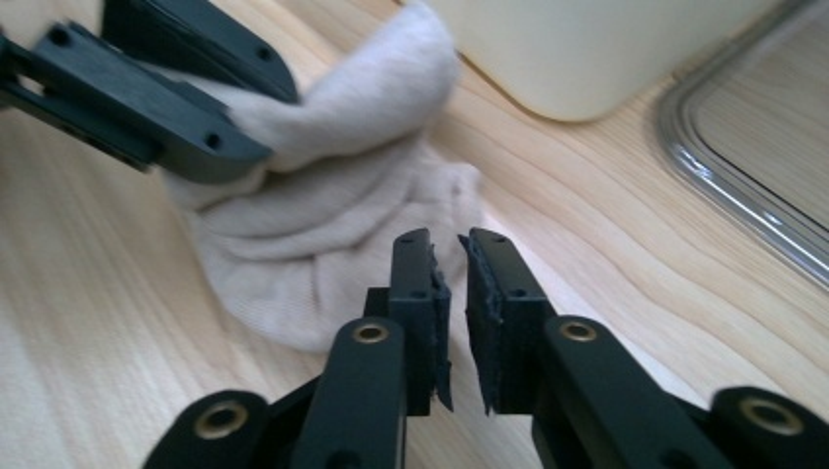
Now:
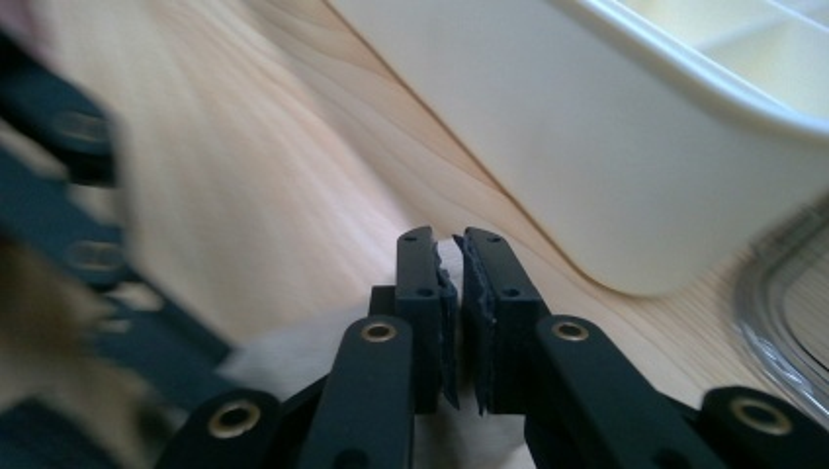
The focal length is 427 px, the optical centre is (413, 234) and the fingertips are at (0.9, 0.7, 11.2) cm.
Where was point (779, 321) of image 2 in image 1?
[691, 130]
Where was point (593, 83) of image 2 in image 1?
out of view
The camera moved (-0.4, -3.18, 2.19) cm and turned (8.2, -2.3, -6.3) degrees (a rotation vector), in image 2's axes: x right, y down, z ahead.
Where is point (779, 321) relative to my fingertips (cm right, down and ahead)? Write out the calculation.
Same point in image 1: (691, 130)
Lens distortion: small
Corrected for the turn = (691, 130) rotated by (-8.2, 2.3, 6.3) degrees = (717, 223)
Shift in y = 223 - 321 = -98 px
Pixels from centre = 223 - 234 = -11 px
Depth = (focal length × move down - pixels from centre × move ahead) / shift = (427 × (-3.18) - (-11) × 2.19) / (-98) = (-1357.86 - (-24.09)) / (-98) = -1333.77 / (-98) = 13.6 cm
Right of the camera ≈ 11.8 cm
Down from the camera ≈ 2.8 cm
Offset = (right, down, depth) - fingertips = (11.8, 2.8, 13.6) - (0.9, 0.7, 11.2) = (10.9, 2.1, 2.4) cm
Between the fingers? no
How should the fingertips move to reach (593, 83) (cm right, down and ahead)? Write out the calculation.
Same point in image 1: out of view, so can't triangulate
Depth ≈ 10.4 cm
Right of the camera = (x - centre x) × depth / focal length = (593 - 413) × 10.4 / 427 = 4.4 cm
Down from the camera = (y - centre y) × depth / focal length = (83 - 234) × 10.4 / 427 = -3.7 cm
Offset = (right, down, depth) - fingertips = (4.4, -3.7, 10.4) - (0.9, 0.7, 11.2) = (3.5, -4.4, -0.8) cm
Between the fingers? no
